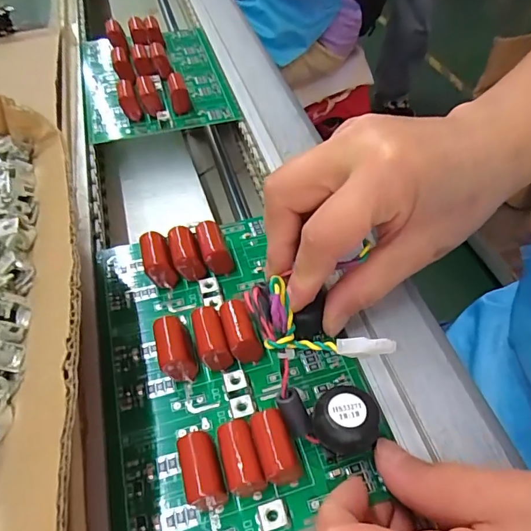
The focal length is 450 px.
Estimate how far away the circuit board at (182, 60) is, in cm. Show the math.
Endpoints: (85, 113), (231, 89)
True size ≈ 13.4 cm
Size in pixels = √((231 − 85)² + (113 − 89)²) = 148 px
Distance from the camera = focal length × true size ÷ size in pixels = 450 × 13.4 ÷ 148 = 40.7 cm
